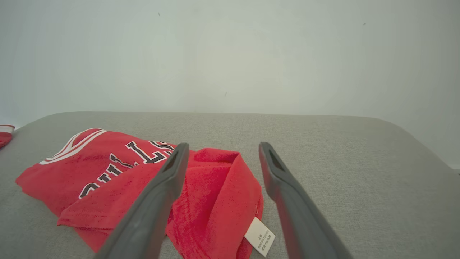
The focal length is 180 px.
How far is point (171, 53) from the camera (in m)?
0.56
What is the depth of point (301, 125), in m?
0.39
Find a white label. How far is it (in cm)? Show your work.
Location: (259, 236)
Endpoints: (249, 226), (270, 247)
Span in the image = sqrt((270 - 249)^2 + (247 - 226)^2) = 30 px
Actual span: about 3.1 cm
Distance = focal length * actual span / span in the image = 180 * 3.1 / 30 = 18.6 cm
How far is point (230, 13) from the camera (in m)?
0.47
